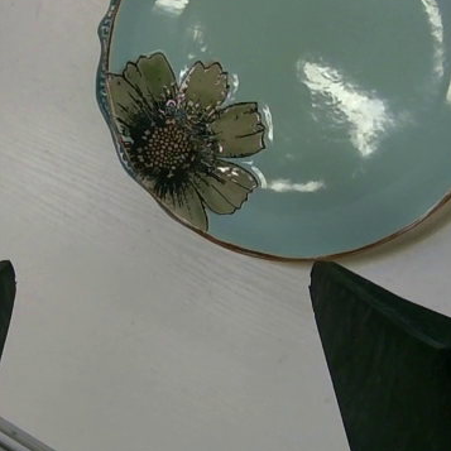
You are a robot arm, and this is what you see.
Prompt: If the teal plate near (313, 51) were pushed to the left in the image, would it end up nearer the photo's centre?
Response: yes

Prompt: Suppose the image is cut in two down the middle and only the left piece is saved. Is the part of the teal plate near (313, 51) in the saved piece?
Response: no

